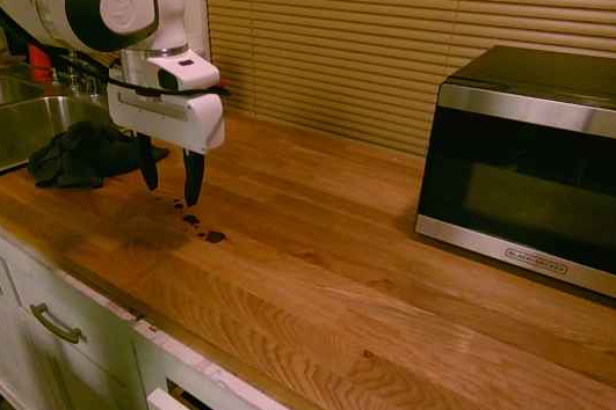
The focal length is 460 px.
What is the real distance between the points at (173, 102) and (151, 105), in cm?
5.1
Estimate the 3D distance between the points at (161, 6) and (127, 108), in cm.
16.7
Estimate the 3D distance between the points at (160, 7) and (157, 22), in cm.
2.0
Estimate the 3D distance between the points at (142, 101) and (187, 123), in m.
0.09
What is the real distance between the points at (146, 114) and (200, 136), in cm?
10.4
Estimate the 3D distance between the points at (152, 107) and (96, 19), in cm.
16.7
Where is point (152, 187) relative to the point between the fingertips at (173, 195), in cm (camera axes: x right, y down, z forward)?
-3.5, -1.3, 1.5
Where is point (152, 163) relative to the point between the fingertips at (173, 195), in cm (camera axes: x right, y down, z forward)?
-3.2, -4.7, 0.1
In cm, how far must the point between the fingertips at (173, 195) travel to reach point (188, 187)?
6.0
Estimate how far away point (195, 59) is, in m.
0.57
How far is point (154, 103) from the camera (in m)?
0.61
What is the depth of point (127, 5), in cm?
47.1
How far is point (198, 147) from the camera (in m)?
0.58
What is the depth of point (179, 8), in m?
0.55
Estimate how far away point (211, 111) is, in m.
0.57
